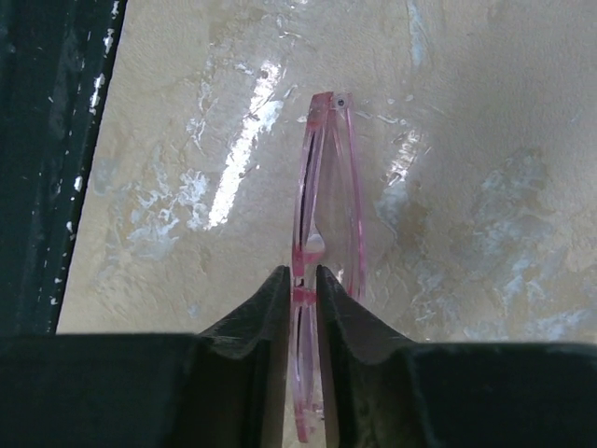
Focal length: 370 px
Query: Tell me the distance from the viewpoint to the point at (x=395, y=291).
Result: 180 mm, roughly.
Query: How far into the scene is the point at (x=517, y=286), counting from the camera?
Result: I'd say 173 mm.
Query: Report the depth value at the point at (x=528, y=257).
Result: I'd say 168 mm.
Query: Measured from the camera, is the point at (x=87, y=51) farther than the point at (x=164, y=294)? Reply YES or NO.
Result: NO
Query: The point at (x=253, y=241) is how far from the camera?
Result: Close to 181 mm.
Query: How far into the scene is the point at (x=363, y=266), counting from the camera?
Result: About 178 mm.
